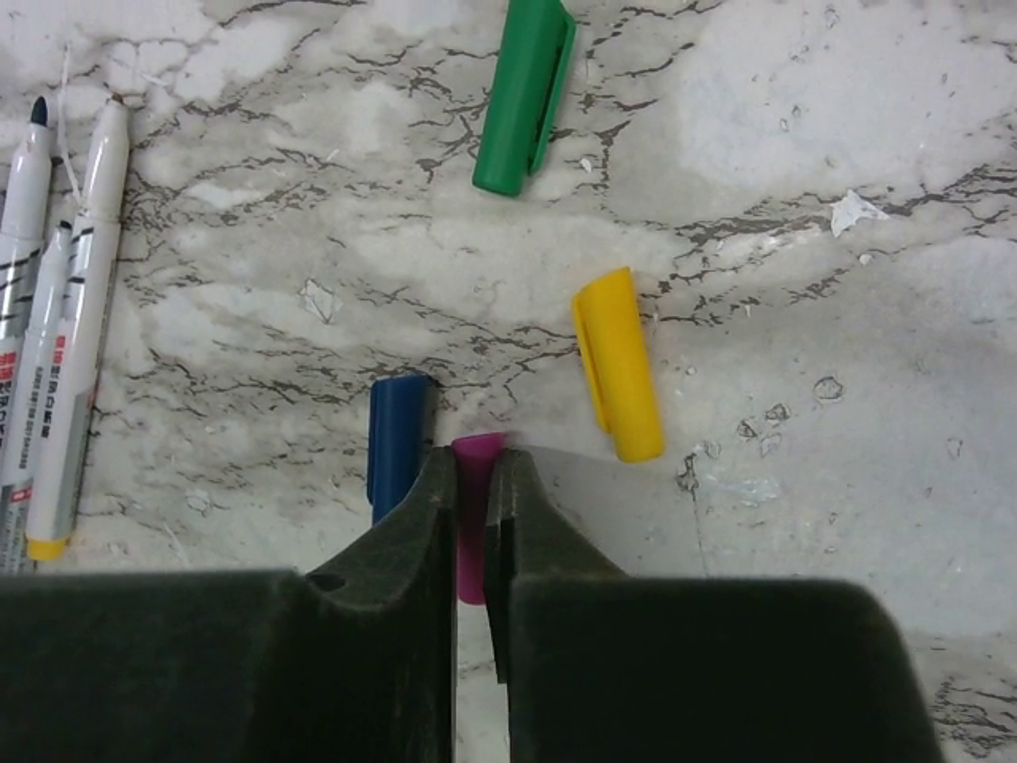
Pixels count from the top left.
> 3 cm of clearance, enough for the yellow cap near (615, 363)?
yep
> So how far is the green cap near (525, 94) from the blue cap near (399, 437)?
8.0 cm or so.
> Quick question, how long is the yellow cap near (615, 363)?
Roughly 4.0 cm at its longest.
